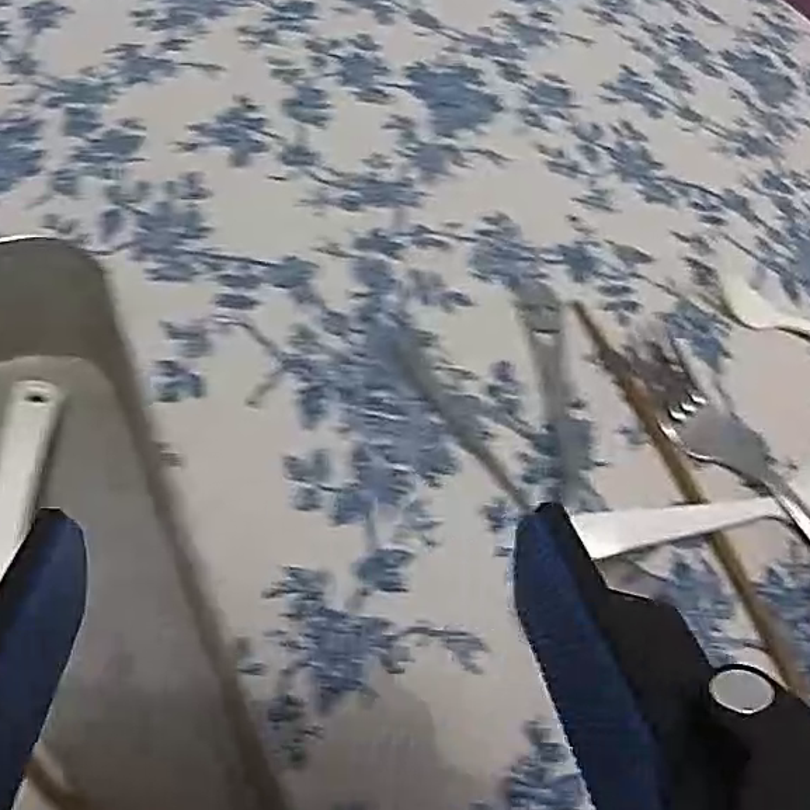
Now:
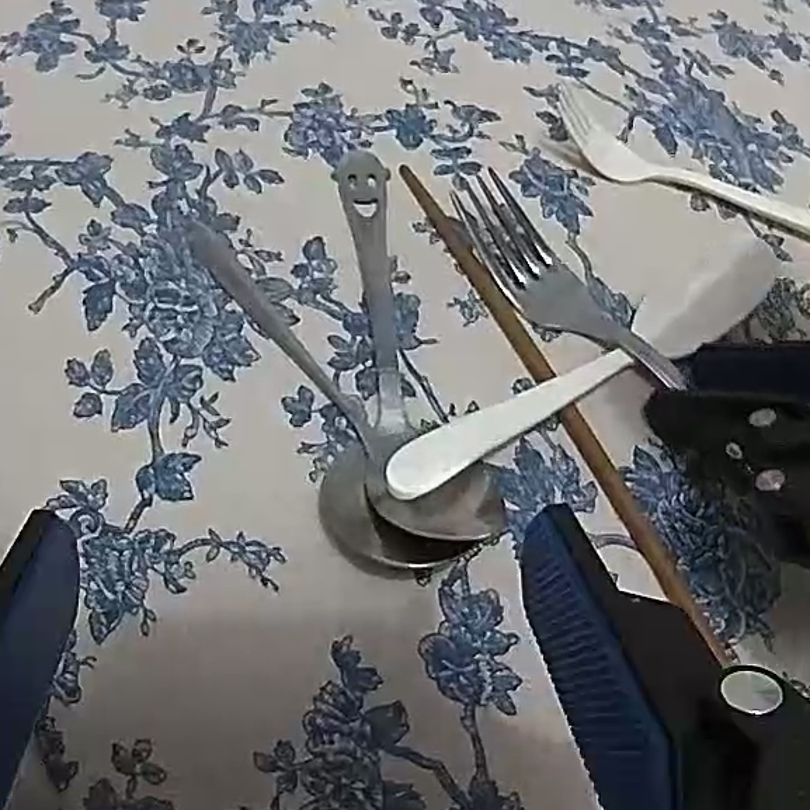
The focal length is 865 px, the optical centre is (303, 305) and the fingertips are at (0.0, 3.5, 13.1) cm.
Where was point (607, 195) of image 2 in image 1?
[743, 340]
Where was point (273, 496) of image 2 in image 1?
[475, 592]
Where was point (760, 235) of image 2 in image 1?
out of view
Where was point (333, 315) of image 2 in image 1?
[521, 434]
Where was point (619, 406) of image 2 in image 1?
[767, 535]
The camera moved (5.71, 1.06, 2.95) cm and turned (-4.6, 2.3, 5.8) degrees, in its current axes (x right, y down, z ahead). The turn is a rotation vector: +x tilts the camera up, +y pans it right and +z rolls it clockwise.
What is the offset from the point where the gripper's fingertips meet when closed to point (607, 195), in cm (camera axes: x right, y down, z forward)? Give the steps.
Same point in image 1: (743, 340)
Lens distortion: too large to triangulate
Estimated depth ≈ 30.3 cm
Right of the camera ≈ 11.2 cm
Down from the camera ≈ -4.0 cm
Offset = (right, down, depth) − fingertips = (11.2, -4.0, 30.3) − (0.0, 3.5, 13.1) = (11.2, -7.5, 17.2) cm
Would closing now pinch that exact spot? no
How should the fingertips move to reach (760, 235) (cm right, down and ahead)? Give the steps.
Same point in image 1: out of view, so can't triangulate
Estimated depth ≈ 29.5 cm
Right of the camera ≈ 17.4 cm
Down from the camera ≈ -2.7 cm
Offset = (right, down, depth) − fingertips = (17.4, -2.7, 29.5) − (0.0, 3.5, 13.1) = (17.4, -6.2, 16.4) cm
Would closing now pinch that exact spot? no
